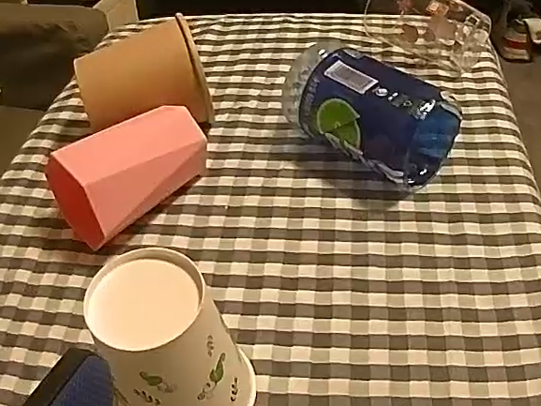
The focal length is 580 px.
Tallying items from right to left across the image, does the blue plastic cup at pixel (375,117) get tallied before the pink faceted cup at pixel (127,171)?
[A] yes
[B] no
A
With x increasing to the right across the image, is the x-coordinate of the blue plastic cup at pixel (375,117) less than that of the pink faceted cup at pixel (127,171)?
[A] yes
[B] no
B
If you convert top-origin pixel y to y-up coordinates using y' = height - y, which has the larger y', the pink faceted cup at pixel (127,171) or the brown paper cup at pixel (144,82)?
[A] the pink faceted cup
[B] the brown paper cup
B
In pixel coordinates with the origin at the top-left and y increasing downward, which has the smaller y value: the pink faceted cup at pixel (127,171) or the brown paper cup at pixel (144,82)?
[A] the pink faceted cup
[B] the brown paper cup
B
